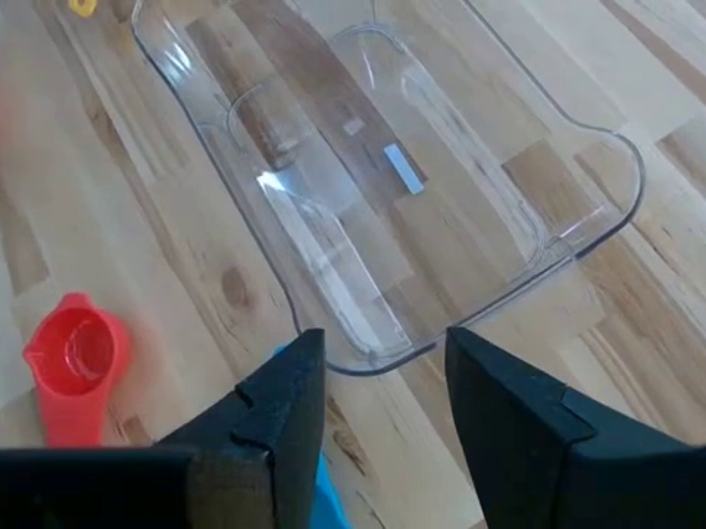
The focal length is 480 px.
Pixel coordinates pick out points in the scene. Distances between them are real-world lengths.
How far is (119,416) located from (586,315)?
0.310 m

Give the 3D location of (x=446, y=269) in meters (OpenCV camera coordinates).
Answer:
(0.061, 0.003, 0.314)

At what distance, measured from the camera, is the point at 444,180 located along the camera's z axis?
1.079 feet

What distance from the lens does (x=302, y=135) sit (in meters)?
0.352

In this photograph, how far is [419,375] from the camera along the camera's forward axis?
0.299 meters

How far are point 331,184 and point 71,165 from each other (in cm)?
21.2

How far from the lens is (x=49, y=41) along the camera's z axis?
0.407 m

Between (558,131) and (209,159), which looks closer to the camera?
(558,131)

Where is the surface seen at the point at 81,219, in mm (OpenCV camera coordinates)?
(-207, -34, 359)

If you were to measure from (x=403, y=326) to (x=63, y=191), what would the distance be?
28.3 centimetres

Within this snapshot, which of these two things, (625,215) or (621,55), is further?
(621,55)

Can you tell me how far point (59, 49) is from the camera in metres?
0.404

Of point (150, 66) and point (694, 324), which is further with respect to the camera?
point (150, 66)

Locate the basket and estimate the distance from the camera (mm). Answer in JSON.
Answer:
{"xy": [374, 206], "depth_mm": 331}

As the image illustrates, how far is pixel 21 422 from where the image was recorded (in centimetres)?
32.5

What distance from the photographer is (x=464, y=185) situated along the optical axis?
326mm

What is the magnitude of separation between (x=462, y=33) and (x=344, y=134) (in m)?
0.118

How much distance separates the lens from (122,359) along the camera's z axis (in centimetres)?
30.8
